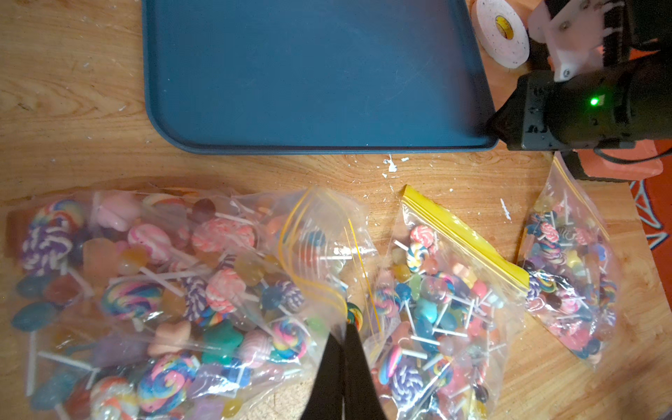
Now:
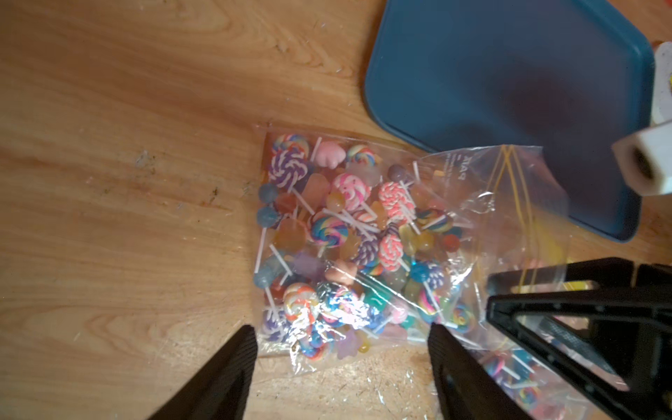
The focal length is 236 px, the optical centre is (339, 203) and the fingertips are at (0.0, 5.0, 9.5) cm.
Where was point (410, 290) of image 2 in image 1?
[268, 319]
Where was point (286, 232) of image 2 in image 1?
[72, 323]
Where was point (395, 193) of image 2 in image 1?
[214, 227]
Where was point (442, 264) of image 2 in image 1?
[299, 278]
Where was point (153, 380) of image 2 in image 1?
out of view
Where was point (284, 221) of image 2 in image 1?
[68, 309]
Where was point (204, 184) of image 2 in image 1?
out of view
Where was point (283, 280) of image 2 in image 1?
[90, 381]
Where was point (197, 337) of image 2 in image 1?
out of view
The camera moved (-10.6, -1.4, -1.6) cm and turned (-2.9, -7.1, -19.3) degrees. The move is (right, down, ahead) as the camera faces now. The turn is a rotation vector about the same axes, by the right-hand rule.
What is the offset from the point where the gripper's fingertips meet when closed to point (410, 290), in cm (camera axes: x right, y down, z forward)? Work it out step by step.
In image 1: (268, 319)
Lens distortion: small
With the camera's turn undone = (268, 319) rotated by (2.9, 7.1, 19.3) degrees = (269, 277)
Parallax in x = 269 − 410 = -141 px
Pixels from centre = 269 − 339 = -70 px
Depth = (focal length × move right − pixels from centre × move ahead) / parallax = (236 × (-10.6) − (-70) × (-1.6)) / (-141) = (-2501.6 − 112) / (-141) = -2613.6 / (-141) = 18.5 cm
Right of the camera ≈ 5.5 cm
Down from the camera ≈ 6.4 cm
From the fingertips = (right, down, depth) − fingertips = (5.5, 6.4, 18.5) − (0.0, 5.0, 9.5) = (5.5, 1.4, 9.0) cm
If I closed now, would that point be between the fingertips? no
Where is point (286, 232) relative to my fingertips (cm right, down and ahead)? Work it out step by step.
In image 1: (72, 323)
Lens distortion: small
With the camera's turn undone = (72, 323) rotated by (2.9, 7.1, 19.3) degrees = (115, 218)
Parallax in x = 115 − 286 = -171 px
Pixels from centre = 115 − 339 = -224 px
Depth = (focal length × move right − pixels from centre × move ahead) / parallax = (236 × (-10.6) − (-224) × (-1.6)) / (-171) = (-2501.6 − 358.4) / (-171) = -2860 / (-171) = 16.7 cm
Right of the camera ≈ -3.8 cm
Down from the camera ≈ 1.9 cm
From the fingertips = (right, down, depth) − fingertips = (-3.8, 1.9, 16.7) − (0.0, 5.0, 9.5) = (-3.8, -3.1, 7.2) cm
If I closed now, would that point be between the fingertips? no
